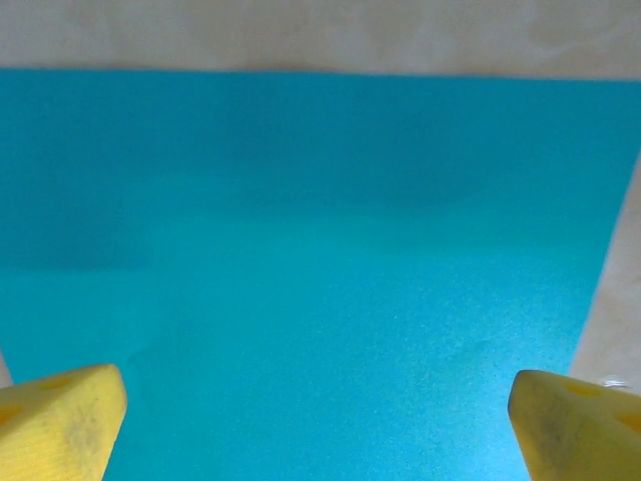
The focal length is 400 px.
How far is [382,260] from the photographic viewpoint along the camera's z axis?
122mm

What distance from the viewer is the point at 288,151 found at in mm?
108

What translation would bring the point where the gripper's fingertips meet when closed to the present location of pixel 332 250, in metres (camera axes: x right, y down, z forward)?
(0.005, -0.032, 0.027)

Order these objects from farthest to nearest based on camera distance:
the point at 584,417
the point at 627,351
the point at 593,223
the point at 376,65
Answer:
1. the point at 627,351
2. the point at 593,223
3. the point at 376,65
4. the point at 584,417

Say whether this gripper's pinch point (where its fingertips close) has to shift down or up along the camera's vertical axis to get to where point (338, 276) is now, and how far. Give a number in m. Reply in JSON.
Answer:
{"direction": "up", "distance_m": 0.024}

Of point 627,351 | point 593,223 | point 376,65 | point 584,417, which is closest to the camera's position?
point 584,417

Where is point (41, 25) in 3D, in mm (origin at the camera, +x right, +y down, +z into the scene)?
(-66, -53, 94)

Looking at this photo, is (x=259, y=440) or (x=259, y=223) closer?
(x=259, y=223)

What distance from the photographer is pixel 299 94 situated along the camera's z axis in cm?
10.3

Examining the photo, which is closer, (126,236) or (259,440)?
(126,236)

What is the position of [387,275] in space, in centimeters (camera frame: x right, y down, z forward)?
(2.3, 1.0, 12.5)

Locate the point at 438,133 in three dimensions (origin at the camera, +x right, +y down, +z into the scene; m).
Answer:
(0.034, -0.030, 0.108)

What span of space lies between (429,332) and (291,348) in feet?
0.154

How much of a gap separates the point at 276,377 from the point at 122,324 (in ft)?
0.179

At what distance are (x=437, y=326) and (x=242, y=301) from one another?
6.5 centimetres

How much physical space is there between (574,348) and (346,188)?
10.3 centimetres

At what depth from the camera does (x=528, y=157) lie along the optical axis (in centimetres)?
11.2

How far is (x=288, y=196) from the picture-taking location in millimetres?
113

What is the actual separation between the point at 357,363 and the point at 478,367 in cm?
4.4

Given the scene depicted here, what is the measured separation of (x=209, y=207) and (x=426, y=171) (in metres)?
0.063

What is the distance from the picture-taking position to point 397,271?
12.4 centimetres

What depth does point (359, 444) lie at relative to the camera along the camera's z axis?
6.04 inches

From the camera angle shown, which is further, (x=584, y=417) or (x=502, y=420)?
(x=502, y=420)

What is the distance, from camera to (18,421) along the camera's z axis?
0.065 m

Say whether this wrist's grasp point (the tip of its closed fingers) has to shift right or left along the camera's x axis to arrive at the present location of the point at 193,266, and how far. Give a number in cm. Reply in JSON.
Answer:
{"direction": "left", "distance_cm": 3.7}

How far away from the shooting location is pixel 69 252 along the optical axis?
11.6 cm

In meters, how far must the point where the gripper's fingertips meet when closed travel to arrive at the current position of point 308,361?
0.043
